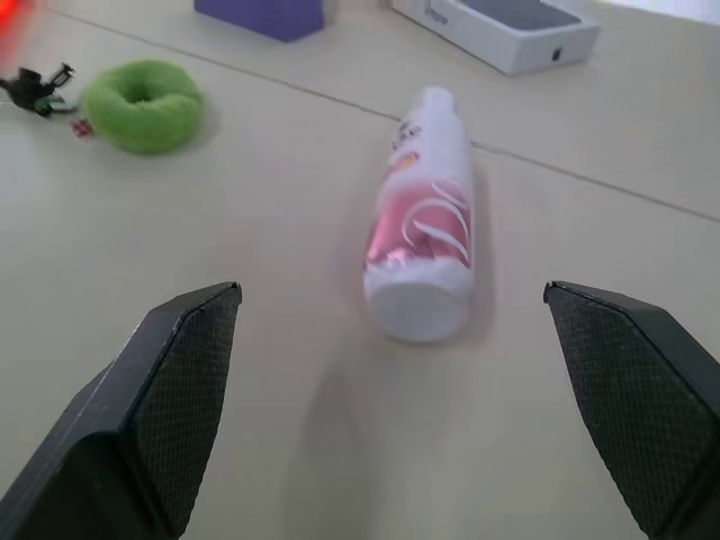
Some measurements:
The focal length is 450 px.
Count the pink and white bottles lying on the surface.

There is one pink and white bottle.

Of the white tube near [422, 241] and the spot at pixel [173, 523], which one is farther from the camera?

white tube near [422, 241]

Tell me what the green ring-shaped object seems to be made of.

Soft, fuzzy plush fabric

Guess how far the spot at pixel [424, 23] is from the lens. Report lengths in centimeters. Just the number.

38.7

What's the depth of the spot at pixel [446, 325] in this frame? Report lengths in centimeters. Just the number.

14.6

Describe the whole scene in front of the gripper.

A pink and white bottle lies on its side on a pale surface, between two dark gripper fingers. Behind it to the left are a fuzzy green ring and a small dark object, and a purple object and a white box sit near the top edge. A thin dark line runs across the surface, and a blurry red shape shows in the upper left corner.

